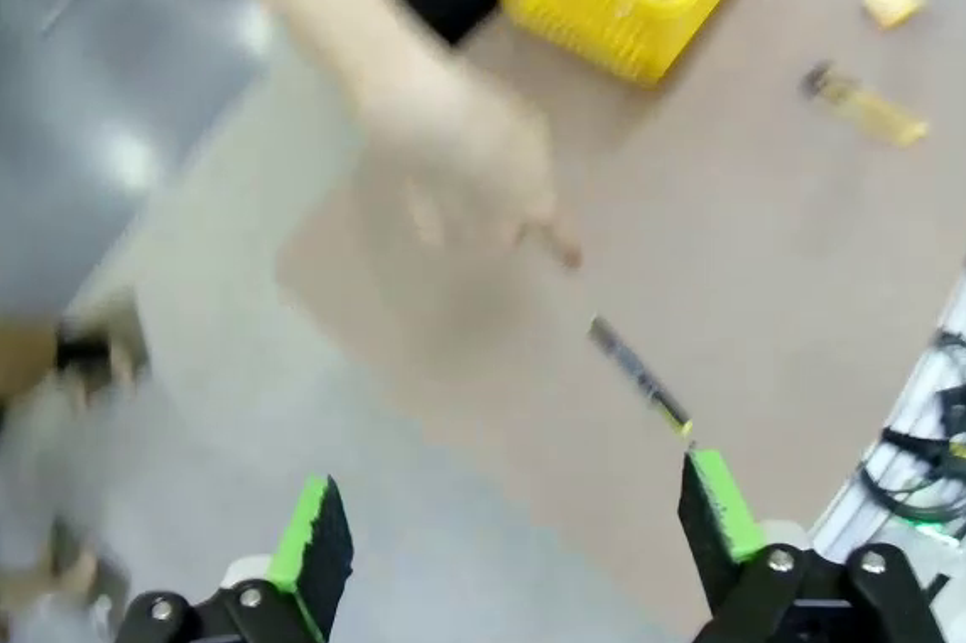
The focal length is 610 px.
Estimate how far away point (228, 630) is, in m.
0.09
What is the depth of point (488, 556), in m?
1.34
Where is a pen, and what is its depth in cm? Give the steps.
Position in the image: (635, 373)
Edge pixels: (592, 323), (690, 427)
Apparent size = sqrt((690 - 592)^2 + (427 - 323)^2) = 143 px
Real size: about 13.2 cm
Depth = focal length * real size / apparent size = 610 * 13.2 / 143 = 56.3 cm
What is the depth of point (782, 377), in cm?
51.0
